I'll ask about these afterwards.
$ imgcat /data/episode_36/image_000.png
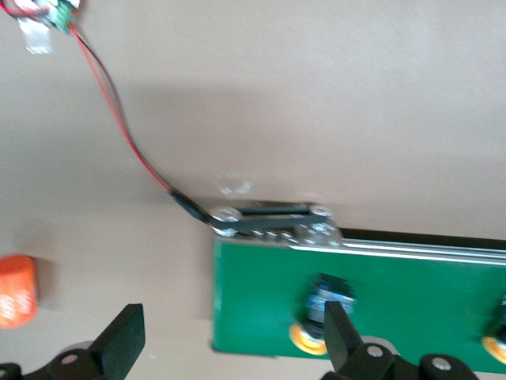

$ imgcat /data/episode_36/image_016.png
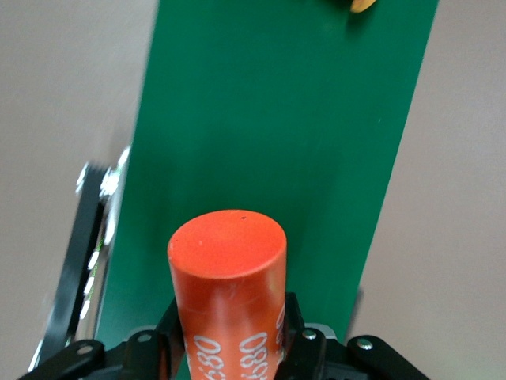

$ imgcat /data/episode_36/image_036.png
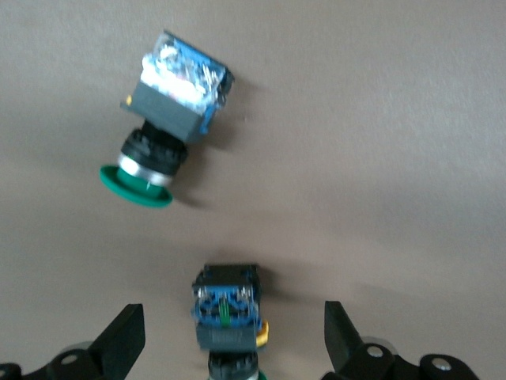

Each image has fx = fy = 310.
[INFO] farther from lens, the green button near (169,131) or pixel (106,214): pixel (106,214)
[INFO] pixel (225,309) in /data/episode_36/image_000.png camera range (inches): 13.5
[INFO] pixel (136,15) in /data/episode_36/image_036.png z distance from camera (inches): 6.2
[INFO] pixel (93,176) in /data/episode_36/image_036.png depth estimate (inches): 7.1
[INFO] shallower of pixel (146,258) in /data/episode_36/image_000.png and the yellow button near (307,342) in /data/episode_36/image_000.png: yellow button near (307,342) in /data/episode_36/image_000.png
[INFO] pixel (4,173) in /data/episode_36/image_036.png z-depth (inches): 7.2
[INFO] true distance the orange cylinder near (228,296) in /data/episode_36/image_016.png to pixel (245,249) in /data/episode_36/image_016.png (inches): 0.7
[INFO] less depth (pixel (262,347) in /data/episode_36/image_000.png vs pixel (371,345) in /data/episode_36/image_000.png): pixel (371,345) in /data/episode_36/image_000.png
